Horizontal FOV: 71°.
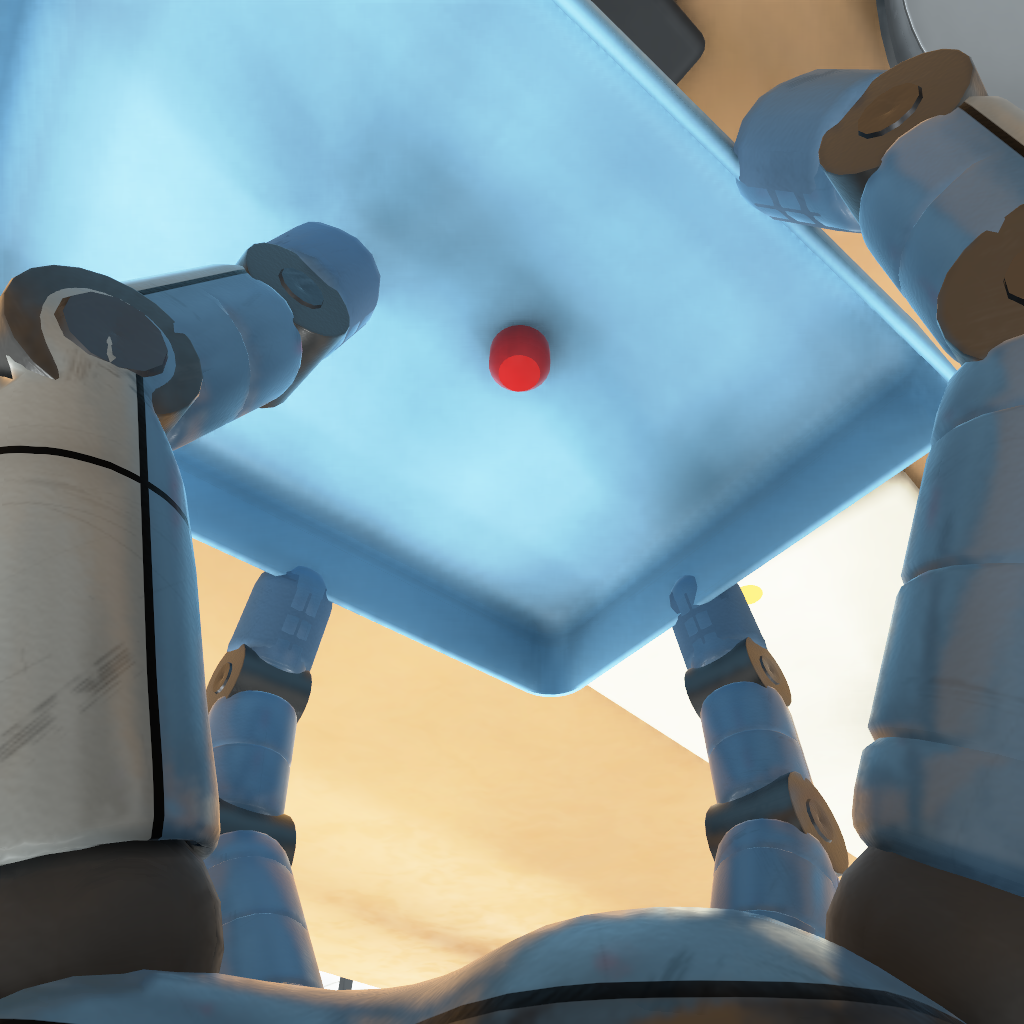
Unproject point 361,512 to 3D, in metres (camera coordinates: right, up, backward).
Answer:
(-0.037, 0.000, -0.175)

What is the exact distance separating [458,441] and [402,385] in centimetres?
1.8

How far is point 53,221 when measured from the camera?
0.129 m

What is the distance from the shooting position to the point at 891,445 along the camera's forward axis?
0.137 metres

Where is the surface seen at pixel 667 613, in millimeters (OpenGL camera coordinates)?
(37, -24, -168)

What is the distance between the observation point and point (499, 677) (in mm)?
181

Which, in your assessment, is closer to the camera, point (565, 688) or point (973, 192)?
point (973, 192)

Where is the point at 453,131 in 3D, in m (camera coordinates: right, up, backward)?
(-0.010, 0.063, -0.118)

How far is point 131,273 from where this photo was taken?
136 mm

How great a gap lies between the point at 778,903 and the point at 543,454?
9.7 cm

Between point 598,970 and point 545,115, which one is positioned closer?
point 598,970

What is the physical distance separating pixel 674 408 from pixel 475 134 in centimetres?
6.7

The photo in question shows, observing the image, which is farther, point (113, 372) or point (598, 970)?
point (113, 372)

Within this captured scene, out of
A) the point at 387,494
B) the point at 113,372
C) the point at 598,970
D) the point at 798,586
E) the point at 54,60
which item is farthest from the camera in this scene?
the point at 798,586

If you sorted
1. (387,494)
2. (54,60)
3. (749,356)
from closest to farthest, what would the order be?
(54,60), (749,356), (387,494)

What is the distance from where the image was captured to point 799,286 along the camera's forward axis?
134 millimetres

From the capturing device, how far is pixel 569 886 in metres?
0.572

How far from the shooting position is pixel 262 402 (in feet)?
0.297

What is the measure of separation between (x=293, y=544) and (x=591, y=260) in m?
0.091

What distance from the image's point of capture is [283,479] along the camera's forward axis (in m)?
0.169

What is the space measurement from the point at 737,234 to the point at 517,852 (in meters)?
0.507

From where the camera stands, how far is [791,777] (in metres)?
0.126

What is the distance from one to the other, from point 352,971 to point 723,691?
2.430 ft
